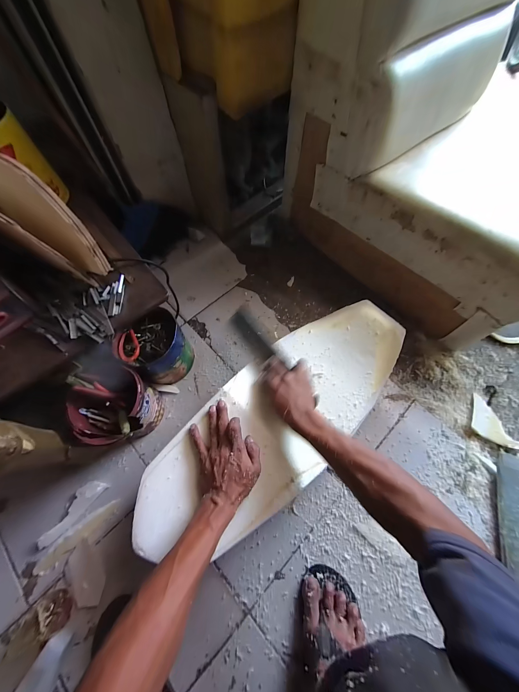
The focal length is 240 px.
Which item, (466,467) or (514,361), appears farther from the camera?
(514,361)

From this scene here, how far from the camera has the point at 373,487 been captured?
0.319 meters

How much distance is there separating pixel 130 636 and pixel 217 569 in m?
0.283

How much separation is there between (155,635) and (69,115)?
887mm

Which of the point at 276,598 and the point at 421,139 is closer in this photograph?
the point at 276,598

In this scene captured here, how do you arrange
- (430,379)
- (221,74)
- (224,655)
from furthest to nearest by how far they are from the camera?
(430,379) > (221,74) > (224,655)

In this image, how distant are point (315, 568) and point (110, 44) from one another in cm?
114.8

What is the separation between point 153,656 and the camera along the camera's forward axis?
24.5cm

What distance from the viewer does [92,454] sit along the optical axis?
0.517m

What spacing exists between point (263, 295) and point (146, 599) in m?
0.674

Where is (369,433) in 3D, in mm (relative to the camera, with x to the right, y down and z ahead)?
(268, 212, 586)

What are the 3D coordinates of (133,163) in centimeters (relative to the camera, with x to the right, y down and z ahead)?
(-33.7, -48.7, 64.4)

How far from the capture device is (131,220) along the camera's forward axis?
69.7 centimetres

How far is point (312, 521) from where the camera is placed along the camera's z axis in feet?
1.705

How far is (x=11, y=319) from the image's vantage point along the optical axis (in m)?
0.416

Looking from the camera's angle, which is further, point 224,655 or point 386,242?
point 386,242

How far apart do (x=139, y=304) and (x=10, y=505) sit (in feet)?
1.713

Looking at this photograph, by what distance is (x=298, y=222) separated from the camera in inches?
32.10

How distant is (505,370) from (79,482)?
3.616ft

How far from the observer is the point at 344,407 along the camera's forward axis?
0.512 m

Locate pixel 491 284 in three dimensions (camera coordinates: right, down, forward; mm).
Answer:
(481, -127, 500)

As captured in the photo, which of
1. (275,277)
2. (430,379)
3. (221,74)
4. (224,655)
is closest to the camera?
(224,655)

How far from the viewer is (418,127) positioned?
572 millimetres
